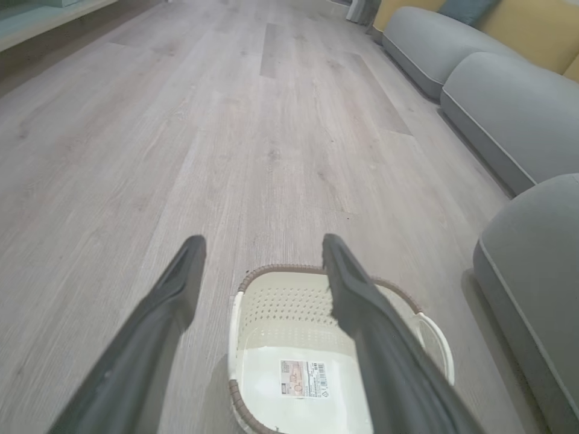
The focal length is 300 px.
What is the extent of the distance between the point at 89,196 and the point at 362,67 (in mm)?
1982

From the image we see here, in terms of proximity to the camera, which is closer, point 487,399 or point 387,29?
point 487,399

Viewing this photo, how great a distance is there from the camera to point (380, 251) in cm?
79.1

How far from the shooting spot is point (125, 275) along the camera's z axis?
56.2 cm

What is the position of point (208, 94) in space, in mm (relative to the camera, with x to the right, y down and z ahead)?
(-340, -511, 1188)

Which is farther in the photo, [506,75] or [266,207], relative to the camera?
[506,75]

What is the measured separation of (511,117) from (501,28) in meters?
1.441

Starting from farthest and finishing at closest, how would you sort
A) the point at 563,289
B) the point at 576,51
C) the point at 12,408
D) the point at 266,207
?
the point at 576,51
the point at 266,207
the point at 563,289
the point at 12,408

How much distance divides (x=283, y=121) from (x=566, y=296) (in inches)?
38.61

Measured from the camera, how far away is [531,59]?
181.5 cm

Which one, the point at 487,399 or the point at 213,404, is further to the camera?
the point at 487,399

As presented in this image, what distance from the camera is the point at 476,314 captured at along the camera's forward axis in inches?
28.36

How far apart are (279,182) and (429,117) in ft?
3.856

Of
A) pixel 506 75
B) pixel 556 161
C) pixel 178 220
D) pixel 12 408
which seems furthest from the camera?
pixel 506 75

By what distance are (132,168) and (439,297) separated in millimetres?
853

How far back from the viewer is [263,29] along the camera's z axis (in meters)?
2.185

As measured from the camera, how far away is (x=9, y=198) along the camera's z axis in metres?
0.607

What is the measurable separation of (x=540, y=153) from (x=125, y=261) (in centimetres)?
135.6

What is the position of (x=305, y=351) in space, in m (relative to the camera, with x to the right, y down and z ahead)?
(0.027, 0.244, 0.543)

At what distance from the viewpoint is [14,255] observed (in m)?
0.526

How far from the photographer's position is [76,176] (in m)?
0.700

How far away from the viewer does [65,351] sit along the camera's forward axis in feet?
1.468

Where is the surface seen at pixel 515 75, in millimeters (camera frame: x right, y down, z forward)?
(968, -607, 1263)
